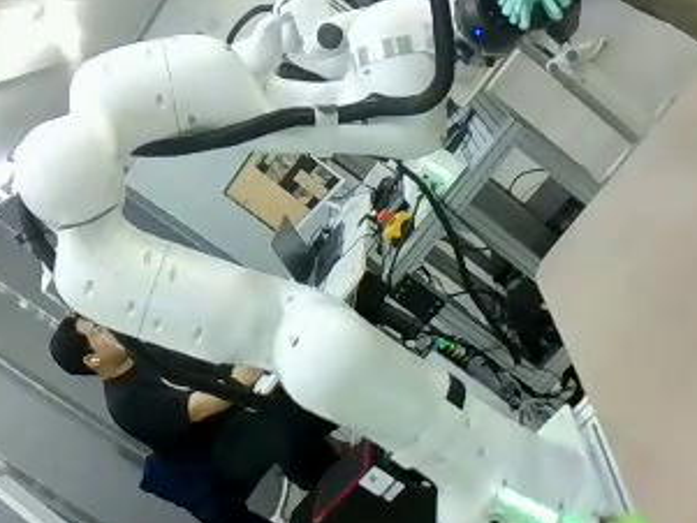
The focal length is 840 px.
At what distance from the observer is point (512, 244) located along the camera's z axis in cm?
243.6

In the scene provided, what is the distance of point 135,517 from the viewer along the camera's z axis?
4.001 meters

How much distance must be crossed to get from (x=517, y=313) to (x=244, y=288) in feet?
5.977

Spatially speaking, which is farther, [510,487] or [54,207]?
[510,487]

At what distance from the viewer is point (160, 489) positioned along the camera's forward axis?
273.0 centimetres

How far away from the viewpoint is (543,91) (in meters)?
3.331

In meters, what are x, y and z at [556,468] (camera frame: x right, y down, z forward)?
(0.240, 0.235, 0.914)

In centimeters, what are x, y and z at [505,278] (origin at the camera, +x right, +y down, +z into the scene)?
(50.3, 5.3, 262.9)

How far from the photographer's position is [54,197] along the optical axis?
780mm

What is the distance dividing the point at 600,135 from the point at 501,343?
1.292 m

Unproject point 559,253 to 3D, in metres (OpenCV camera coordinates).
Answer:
(0.269, -0.012, 1.041)

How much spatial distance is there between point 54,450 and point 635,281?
3722mm

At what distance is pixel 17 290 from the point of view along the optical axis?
4.581 meters

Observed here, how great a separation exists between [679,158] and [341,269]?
177.4cm

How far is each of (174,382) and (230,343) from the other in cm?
182.7

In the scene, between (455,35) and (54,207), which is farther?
(455,35)

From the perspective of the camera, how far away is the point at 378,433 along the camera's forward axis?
0.866 meters

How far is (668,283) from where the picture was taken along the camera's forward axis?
0.758m

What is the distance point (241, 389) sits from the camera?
253.2 centimetres

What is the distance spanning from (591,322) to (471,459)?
0.650 ft

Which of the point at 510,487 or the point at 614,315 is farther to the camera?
the point at 510,487
